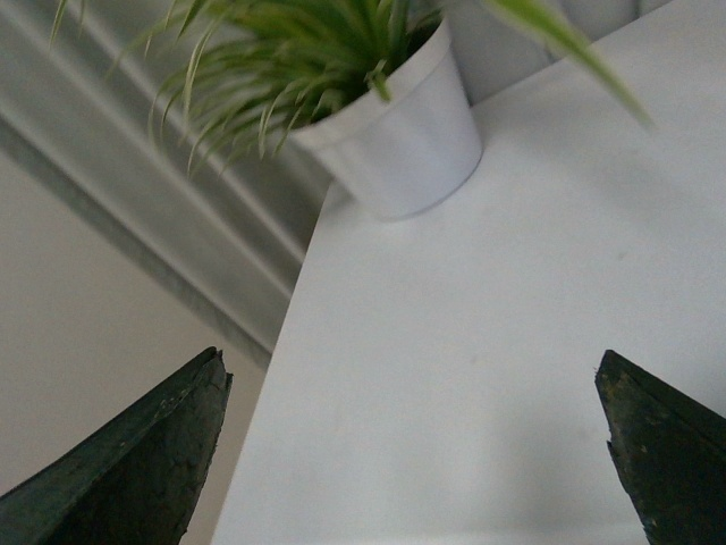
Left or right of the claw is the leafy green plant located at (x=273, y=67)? Left, as far as I can tell.
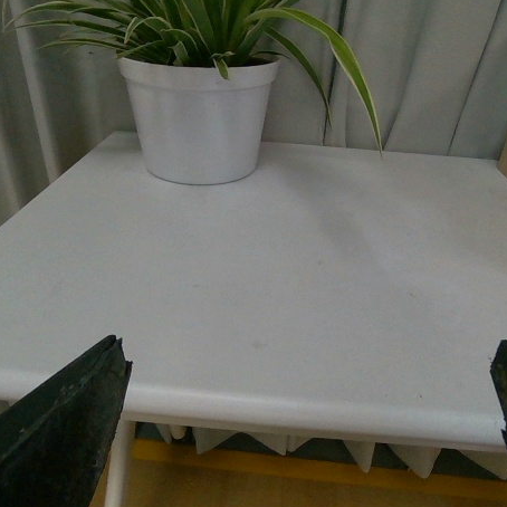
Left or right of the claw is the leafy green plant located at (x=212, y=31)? Left, as far as I can tell.
